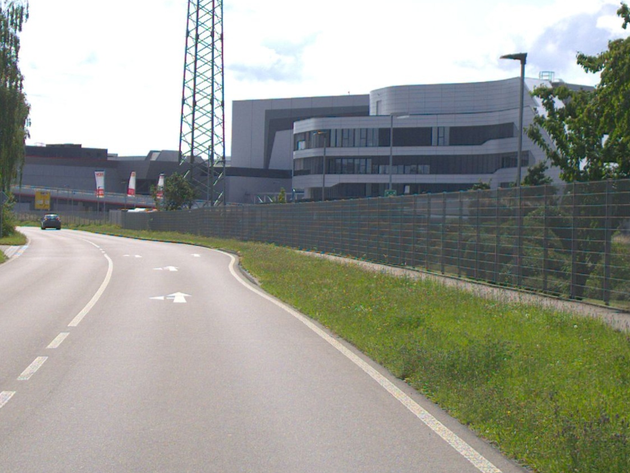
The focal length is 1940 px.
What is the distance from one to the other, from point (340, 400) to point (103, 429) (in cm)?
286

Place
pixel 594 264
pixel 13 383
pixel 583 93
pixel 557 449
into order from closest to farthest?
pixel 557 449, pixel 13 383, pixel 594 264, pixel 583 93

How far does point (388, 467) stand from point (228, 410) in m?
3.54

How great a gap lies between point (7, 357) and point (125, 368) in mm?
1980

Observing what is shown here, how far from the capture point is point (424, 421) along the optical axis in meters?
14.6

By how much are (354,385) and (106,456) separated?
5.52 metres

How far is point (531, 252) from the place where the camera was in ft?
134

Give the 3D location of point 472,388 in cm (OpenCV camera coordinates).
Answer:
(130, 124, 1612)

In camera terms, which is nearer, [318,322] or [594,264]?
[318,322]

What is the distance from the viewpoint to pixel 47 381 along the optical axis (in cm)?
1769

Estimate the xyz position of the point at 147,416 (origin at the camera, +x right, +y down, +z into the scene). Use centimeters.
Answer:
(-128, 137, 1486)

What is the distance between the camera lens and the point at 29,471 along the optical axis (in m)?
11.6

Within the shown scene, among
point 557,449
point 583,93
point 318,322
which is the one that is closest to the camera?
point 557,449

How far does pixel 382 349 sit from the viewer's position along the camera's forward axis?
21.8 m

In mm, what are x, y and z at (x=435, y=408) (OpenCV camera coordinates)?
(960, 1360, 15572)

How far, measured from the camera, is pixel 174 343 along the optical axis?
23016 millimetres

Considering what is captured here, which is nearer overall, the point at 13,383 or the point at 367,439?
the point at 367,439

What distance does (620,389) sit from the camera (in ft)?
52.5

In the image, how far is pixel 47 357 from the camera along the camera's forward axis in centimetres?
2089

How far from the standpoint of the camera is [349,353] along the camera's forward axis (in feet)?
70.5

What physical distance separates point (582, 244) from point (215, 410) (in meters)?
21.4

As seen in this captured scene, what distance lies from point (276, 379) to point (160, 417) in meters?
3.50

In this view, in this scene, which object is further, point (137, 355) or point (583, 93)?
point (583, 93)
